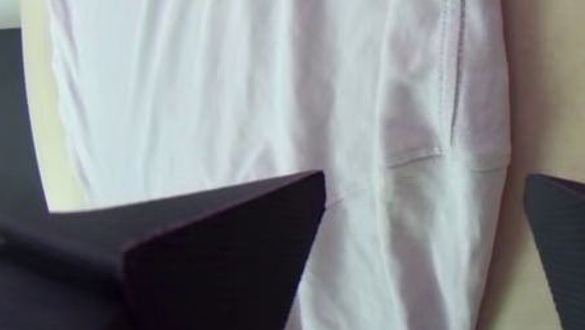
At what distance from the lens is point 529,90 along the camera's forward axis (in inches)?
6.07

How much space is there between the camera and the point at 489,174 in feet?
0.56

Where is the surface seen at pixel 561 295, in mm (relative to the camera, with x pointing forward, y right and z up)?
(90, 60, -34)

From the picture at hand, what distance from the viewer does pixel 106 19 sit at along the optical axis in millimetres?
427

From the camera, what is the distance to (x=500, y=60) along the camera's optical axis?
6.19 inches

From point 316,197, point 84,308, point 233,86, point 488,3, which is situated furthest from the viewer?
point 233,86

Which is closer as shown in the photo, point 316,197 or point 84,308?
point 84,308

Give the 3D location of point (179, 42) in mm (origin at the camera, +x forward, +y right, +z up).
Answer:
(321, -86, 85)

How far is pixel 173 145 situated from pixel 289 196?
27.5cm

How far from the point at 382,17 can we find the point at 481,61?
53mm

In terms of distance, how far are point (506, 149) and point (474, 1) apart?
0.201ft

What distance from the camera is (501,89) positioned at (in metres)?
0.16

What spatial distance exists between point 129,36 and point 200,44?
0.13m

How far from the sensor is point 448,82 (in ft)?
0.56

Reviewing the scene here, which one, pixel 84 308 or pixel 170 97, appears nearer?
pixel 84 308

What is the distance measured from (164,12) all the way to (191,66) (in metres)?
0.06

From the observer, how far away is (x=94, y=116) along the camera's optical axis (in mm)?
500

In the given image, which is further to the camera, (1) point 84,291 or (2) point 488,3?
(2) point 488,3

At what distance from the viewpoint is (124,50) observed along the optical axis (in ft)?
1.31

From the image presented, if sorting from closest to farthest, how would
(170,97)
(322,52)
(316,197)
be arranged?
(316,197) → (322,52) → (170,97)

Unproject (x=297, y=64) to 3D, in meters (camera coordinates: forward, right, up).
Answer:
(0.235, 0.002, 0.053)

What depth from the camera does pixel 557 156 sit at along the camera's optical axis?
153 millimetres

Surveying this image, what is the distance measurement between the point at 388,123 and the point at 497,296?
0.10 meters
